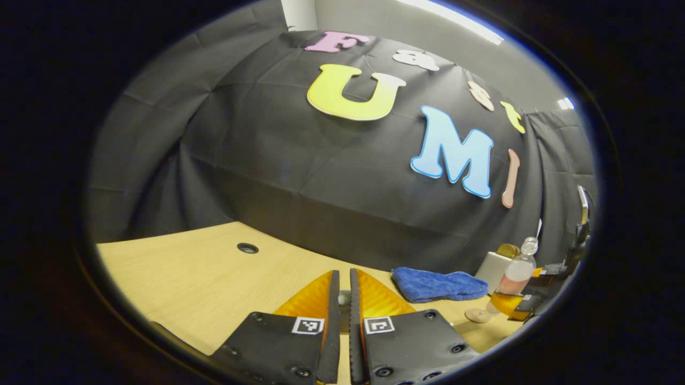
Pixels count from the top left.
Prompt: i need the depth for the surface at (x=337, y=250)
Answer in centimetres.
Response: 52.1 cm.

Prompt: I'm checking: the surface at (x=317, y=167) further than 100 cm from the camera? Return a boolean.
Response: False

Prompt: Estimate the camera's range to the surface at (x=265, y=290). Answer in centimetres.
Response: 24.0 cm.

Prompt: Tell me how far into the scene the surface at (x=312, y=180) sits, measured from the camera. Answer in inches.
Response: 20.0 in.

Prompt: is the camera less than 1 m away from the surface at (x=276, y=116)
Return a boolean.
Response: True

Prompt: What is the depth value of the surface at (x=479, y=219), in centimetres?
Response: 50.7 cm.

